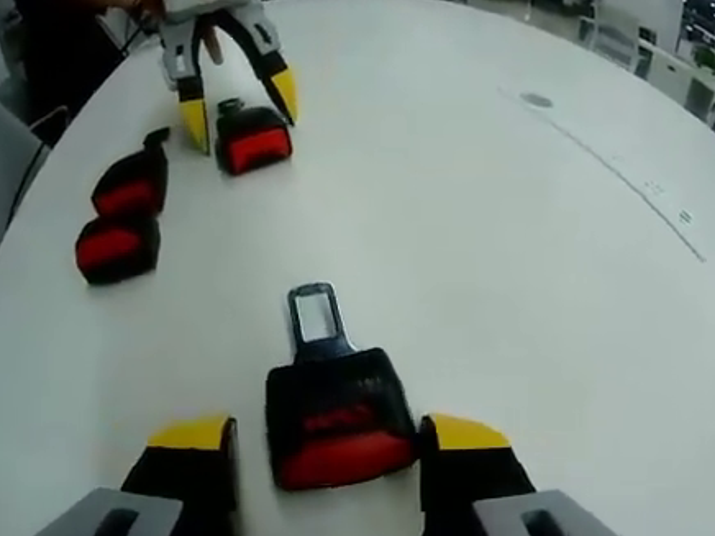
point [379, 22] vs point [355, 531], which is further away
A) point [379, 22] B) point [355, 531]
A) point [379, 22]
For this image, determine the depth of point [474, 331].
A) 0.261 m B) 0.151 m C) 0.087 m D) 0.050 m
B) 0.151 m
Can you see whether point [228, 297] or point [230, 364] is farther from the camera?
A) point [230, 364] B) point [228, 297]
B) point [228, 297]
